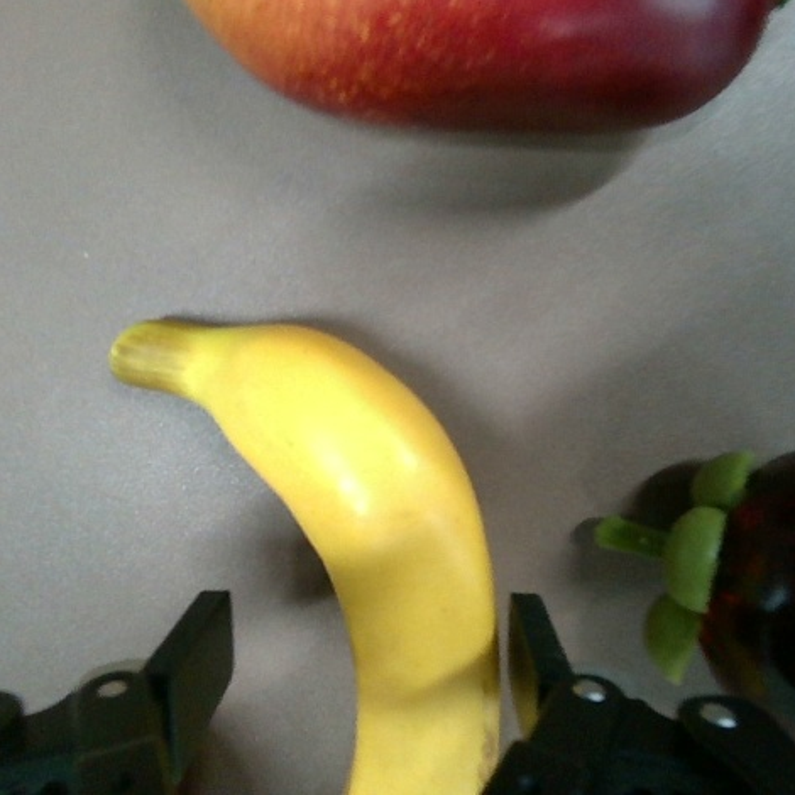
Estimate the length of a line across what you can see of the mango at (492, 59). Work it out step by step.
Actual span ≈ 10.1 cm
Opposite edges: (235, 59), (748, 59)
Span in pixels = 748 - 235 = 513 px
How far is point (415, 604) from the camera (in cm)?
13.8
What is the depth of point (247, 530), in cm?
17.8
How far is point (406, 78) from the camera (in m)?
0.121
